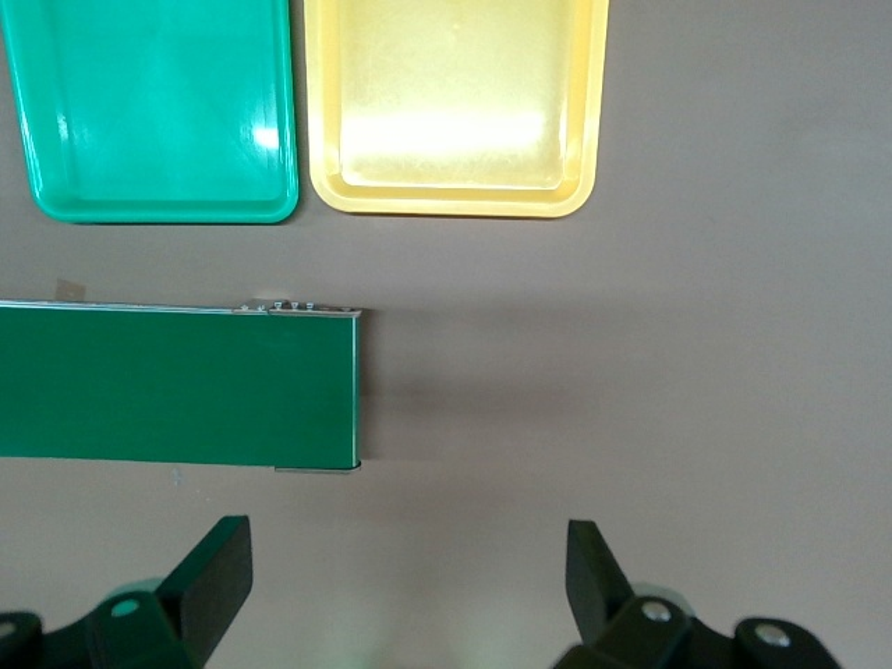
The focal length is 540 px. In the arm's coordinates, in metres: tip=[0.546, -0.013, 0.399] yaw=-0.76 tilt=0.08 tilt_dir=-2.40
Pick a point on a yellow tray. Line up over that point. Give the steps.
Yellow tray: at (453, 105)
Where the gripper would land: (437, 317)
Error right in the image ~ 0.020 m
Error up in the image ~ 0.205 m
Image right, in the arm's axes = (cos(yaw), sin(yaw)) = (cos(-0.76), sin(-0.76)) = (0.725, -0.689)
Image up, in the arm's axes = (-sin(yaw), cos(yaw)) = (0.689, 0.725)
Move = error right * image right + error up * image up = 0.020 * (0.725, -0.689) + 0.205 * (0.689, 0.725) = (0.156, 0.135) m
Target = tip + move = (0.546, -0.013) + (0.156, 0.135) = (0.702, 0.122) m
Length of the move = sqrt(0.156**2 + 0.135**2) = 0.206 m
Lined up to begin with (within 0.02 m)? 0.206 >= 0.02, so no
